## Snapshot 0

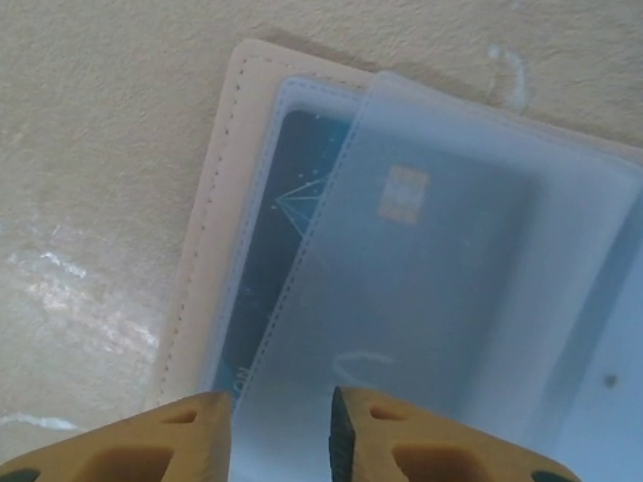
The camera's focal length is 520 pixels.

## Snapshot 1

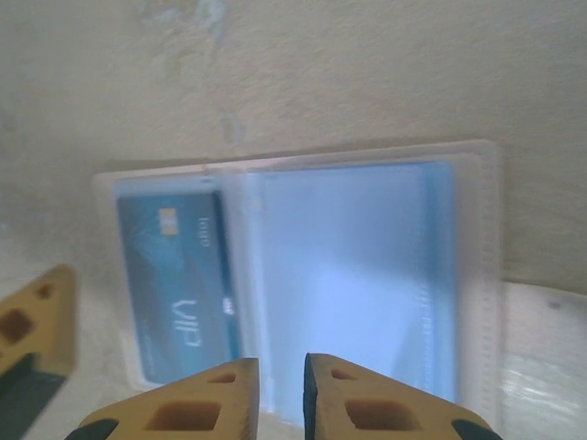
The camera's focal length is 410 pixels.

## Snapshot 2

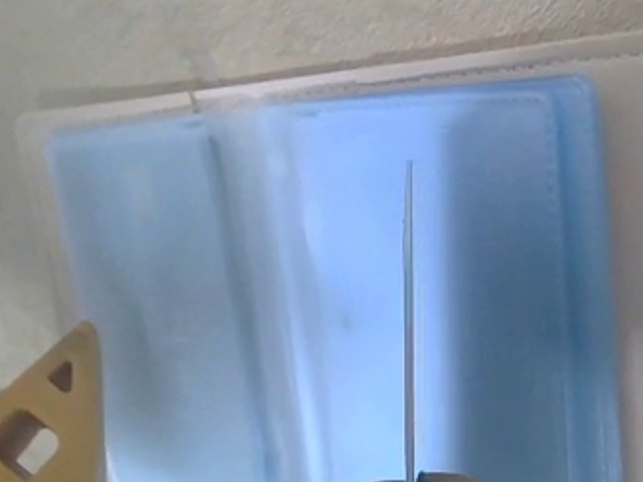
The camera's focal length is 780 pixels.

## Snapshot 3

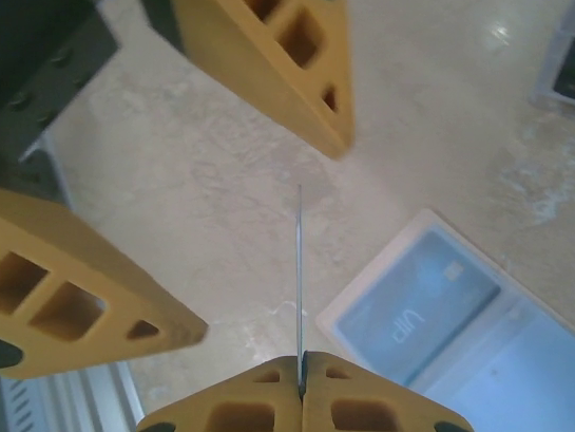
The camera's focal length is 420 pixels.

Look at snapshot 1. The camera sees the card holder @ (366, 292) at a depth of 136 millimeters.
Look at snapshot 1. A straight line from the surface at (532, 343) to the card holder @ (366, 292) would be 50 millimeters long.
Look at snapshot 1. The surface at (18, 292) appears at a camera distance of 131 millimeters.
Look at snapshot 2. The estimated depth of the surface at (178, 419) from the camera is 193 millimeters.
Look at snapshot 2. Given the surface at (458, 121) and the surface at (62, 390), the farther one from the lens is the surface at (62, 390).
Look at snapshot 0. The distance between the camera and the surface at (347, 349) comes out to 110 millimeters.
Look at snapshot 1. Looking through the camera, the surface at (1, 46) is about 202 millimeters away.
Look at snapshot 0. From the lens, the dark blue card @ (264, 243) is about 108 millimeters away.
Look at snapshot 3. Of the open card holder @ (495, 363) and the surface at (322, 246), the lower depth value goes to the open card holder @ (495, 363).
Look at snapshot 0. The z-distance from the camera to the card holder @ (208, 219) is 111 millimeters.
